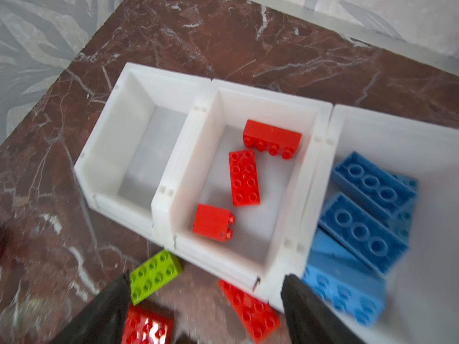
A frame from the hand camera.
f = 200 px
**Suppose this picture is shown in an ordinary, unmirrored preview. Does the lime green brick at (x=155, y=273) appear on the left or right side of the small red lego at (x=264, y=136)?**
Left.

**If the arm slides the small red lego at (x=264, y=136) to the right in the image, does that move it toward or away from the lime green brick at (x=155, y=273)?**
Away from.

